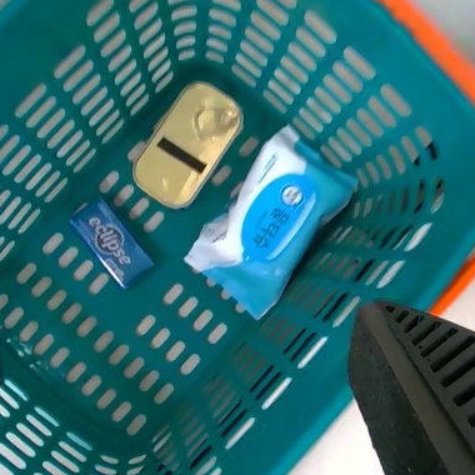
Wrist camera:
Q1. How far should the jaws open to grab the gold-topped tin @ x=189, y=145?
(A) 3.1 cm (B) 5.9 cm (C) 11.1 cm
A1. B

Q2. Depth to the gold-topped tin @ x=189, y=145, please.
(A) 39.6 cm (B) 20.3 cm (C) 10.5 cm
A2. A

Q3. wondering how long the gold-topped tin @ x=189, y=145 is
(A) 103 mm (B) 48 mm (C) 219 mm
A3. A

